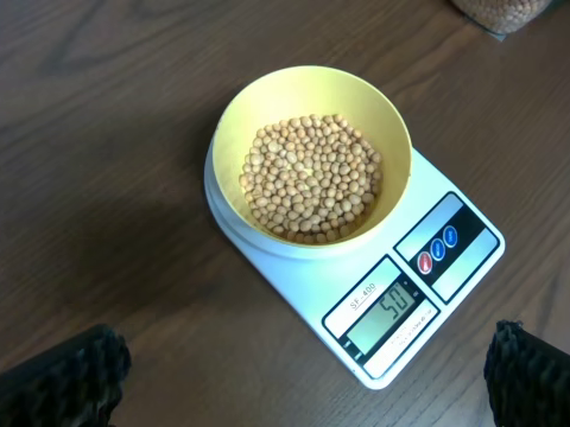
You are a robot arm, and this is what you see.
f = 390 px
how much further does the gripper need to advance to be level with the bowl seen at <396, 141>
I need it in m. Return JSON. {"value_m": 0.177}
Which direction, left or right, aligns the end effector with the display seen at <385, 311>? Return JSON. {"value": "right"}
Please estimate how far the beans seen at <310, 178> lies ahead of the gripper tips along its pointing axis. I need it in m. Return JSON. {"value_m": 0.184}
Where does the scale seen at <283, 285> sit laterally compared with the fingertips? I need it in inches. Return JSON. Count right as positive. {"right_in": -0.8}
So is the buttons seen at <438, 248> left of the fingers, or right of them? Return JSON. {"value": "right"}
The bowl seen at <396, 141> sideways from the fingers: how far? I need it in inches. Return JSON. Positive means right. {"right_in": 2.2}
